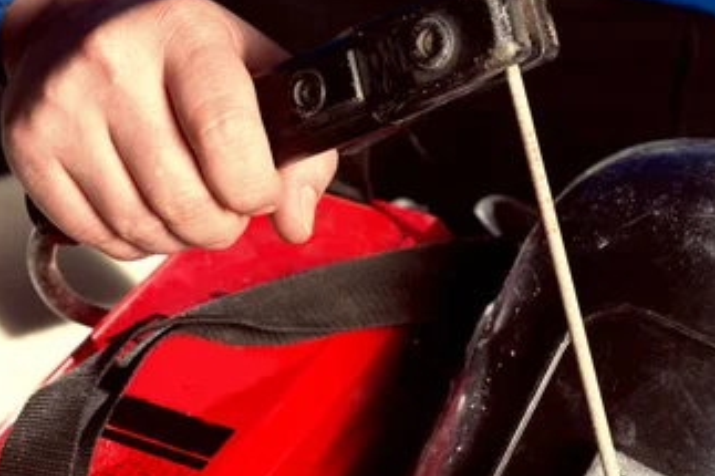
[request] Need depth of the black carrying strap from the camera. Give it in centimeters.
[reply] The black carrying strap lies at roughly 84.0 centimeters from the camera.
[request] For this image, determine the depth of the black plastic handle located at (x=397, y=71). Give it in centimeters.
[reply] The range from the camera to the black plastic handle located at (x=397, y=71) is 69.9 centimeters.
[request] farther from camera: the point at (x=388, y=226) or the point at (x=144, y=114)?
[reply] Out of the point at (x=388, y=226) and the point at (x=144, y=114), the one further from the camera is the point at (x=388, y=226).
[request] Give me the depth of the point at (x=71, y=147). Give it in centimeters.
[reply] The camera is separated from the point at (x=71, y=147) by 79.9 centimeters.
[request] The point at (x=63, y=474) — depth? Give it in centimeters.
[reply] The camera's distance to the point at (x=63, y=474) comes out to 78.2 centimeters.
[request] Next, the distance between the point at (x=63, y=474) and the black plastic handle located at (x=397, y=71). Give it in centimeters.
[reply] The actual distance between the point at (x=63, y=474) and the black plastic handle located at (x=397, y=71) is close to 19.6 centimeters.
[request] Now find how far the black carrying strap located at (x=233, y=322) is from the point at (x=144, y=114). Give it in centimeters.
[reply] Between the point at (x=144, y=114) and the black carrying strap located at (x=233, y=322), the distance is 10.0 centimeters.
